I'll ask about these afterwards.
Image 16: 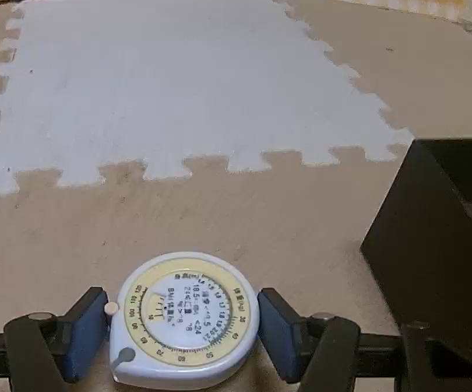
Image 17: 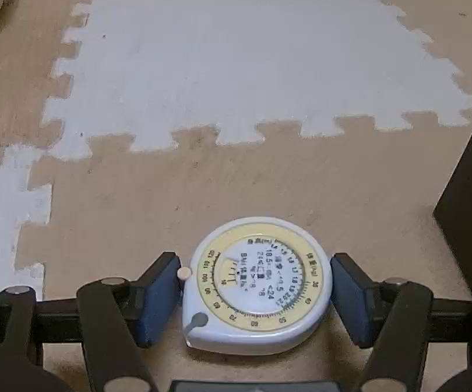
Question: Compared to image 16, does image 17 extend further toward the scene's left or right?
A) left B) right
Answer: A)

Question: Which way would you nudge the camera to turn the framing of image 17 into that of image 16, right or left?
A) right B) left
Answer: A)

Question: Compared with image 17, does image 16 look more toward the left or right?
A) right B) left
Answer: A)

